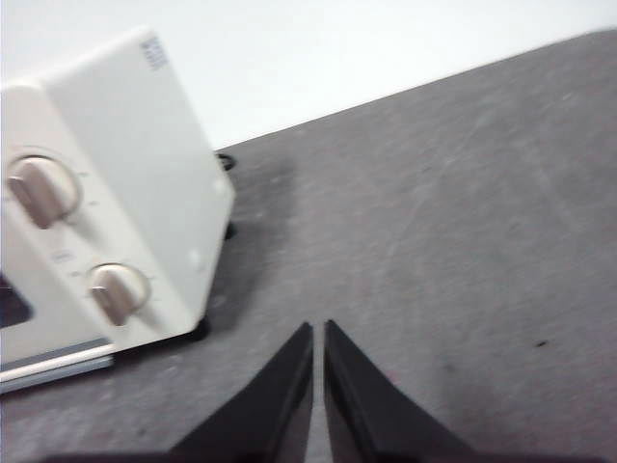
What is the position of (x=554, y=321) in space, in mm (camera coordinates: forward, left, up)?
(250, -136, -52)

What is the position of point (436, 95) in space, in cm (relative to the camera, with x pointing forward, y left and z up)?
(61.3, -16.9, 18.9)

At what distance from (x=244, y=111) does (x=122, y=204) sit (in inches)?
18.55

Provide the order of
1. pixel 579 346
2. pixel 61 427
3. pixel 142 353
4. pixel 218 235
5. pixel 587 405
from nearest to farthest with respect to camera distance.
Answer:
pixel 587 405, pixel 579 346, pixel 61 427, pixel 142 353, pixel 218 235

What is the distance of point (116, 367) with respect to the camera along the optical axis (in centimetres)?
33.5

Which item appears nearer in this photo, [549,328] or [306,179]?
[549,328]

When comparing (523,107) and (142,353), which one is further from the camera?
(523,107)

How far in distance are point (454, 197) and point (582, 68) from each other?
301 mm

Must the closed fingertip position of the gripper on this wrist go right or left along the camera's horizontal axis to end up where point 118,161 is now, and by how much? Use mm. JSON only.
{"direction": "left", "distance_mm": 116}

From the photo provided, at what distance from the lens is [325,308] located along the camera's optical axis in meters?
0.318

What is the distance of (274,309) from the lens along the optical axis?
335 millimetres

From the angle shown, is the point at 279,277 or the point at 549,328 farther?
the point at 279,277

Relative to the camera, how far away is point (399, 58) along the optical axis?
2.138 feet

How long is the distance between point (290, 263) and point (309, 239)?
3.5 cm

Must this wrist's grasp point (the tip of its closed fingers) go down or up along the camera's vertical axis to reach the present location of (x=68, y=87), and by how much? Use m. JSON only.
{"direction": "up", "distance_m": 0.104}

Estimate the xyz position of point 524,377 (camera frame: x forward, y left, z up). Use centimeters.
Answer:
(22.7, -10.8, -7.7)

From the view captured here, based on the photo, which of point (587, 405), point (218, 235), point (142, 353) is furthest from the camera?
point (218, 235)

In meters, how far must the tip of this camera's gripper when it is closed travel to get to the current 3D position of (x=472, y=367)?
0.152

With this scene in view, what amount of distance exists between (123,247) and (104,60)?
118 millimetres

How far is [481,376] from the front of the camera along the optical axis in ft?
0.771

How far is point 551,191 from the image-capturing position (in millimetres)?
350

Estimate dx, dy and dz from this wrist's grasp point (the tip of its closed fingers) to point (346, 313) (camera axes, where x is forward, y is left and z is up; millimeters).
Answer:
(183, -20, -30)

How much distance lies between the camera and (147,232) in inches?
10.36

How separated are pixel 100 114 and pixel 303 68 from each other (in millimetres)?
455

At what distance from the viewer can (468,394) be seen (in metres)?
0.229

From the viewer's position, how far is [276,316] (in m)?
0.327

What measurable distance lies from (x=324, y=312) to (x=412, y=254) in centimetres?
8.3
